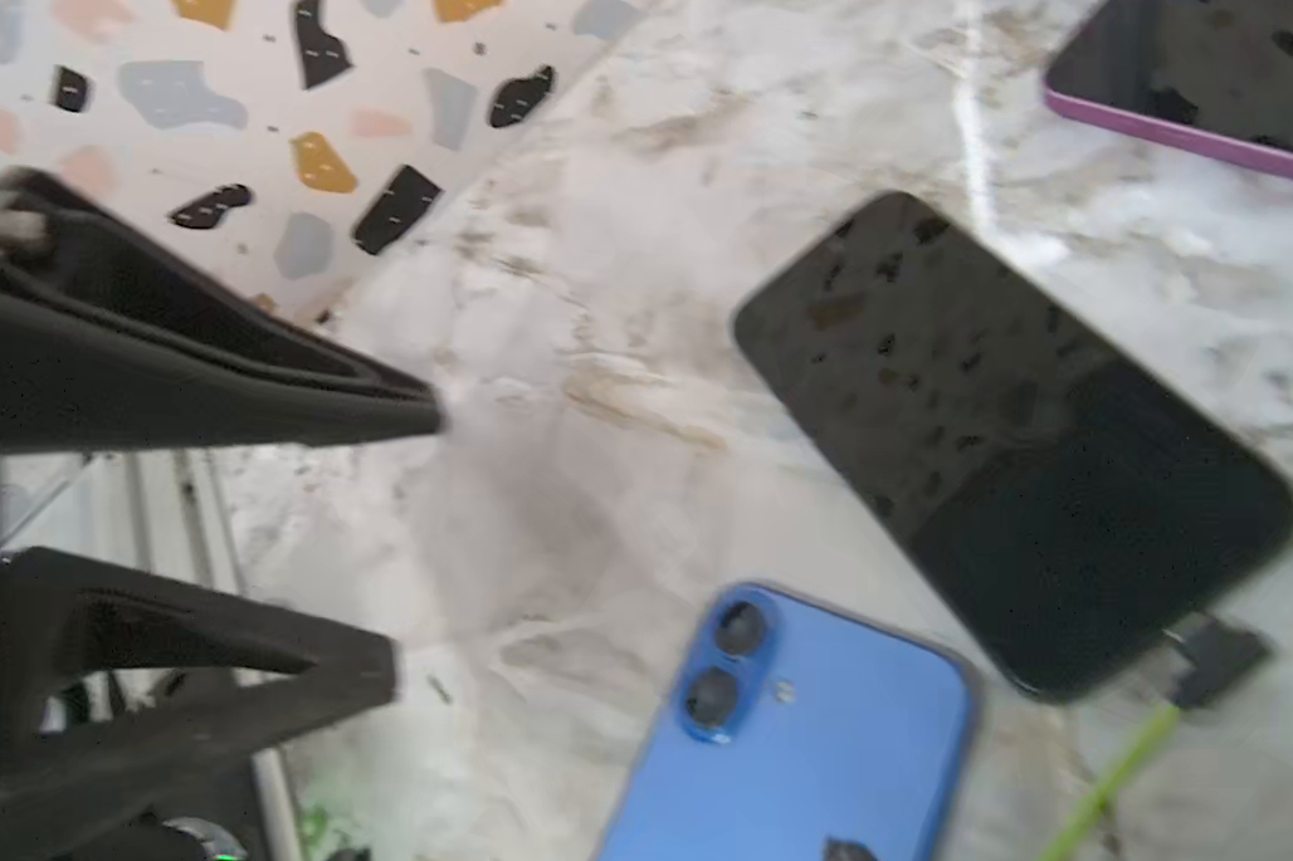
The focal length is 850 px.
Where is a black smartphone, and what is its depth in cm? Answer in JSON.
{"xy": [1072, 502], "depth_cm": 20.0}
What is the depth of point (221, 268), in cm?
48.0
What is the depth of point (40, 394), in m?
0.099
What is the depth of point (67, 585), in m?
0.159
